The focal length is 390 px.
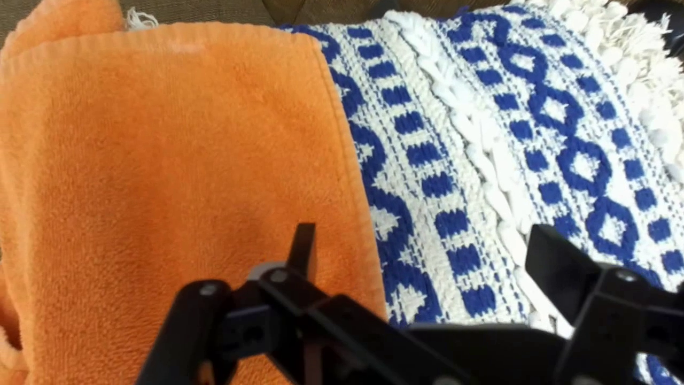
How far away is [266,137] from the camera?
0.692 ft

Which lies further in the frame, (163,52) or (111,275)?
(163,52)

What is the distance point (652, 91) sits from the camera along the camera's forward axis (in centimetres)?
27.7

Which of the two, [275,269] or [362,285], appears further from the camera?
[362,285]

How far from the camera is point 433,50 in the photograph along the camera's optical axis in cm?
26.5

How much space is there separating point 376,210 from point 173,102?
122 millimetres

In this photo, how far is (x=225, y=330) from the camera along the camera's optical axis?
104 millimetres

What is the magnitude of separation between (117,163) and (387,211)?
0.136 m

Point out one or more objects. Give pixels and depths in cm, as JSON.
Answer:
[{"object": "white woven pillow", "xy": [454, 160], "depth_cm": 23.0}]

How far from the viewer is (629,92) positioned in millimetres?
275

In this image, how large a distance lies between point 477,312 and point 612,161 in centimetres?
14.1

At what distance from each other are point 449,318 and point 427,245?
39 mm

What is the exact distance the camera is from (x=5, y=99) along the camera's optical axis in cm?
19.9

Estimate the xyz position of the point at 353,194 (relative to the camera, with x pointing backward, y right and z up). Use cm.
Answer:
(-19.8, 0.4, 0.0)

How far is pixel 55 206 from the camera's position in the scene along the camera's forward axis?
17.1 centimetres

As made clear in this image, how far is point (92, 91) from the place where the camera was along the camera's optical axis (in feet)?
0.641

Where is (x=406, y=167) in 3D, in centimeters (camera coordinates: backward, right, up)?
(-22.3, 3.5, 1.5)

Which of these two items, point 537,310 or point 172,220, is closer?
point 172,220
